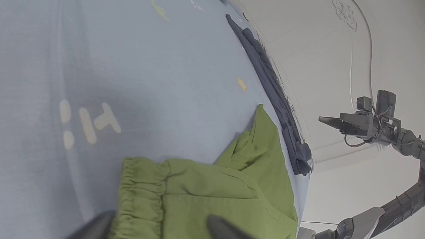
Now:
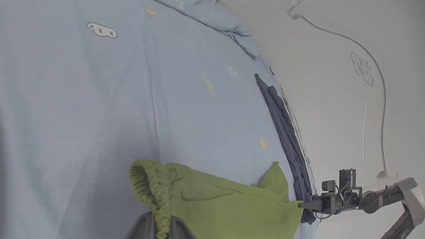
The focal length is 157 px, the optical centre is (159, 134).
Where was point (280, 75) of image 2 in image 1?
[255, 22]
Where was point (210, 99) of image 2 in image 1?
[161, 24]
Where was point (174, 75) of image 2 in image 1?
out of view
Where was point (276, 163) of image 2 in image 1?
[260, 106]
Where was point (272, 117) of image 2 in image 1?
[250, 59]
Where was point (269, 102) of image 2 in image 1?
[245, 44]
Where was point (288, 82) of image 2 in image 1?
[265, 28]
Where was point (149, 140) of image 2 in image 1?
[46, 70]
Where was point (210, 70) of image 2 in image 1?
out of view
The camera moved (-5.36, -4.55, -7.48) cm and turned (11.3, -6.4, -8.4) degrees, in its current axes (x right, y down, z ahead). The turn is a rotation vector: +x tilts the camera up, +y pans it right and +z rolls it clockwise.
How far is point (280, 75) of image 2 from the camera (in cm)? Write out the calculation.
In image 1: (255, 22)
Lens distortion: too large to triangulate
Estimated depth ~ 87.9 cm
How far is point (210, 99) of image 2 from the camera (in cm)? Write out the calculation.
In image 1: (161, 24)
Lens distortion: too large to triangulate
Estimated depth ~ 30.4 cm
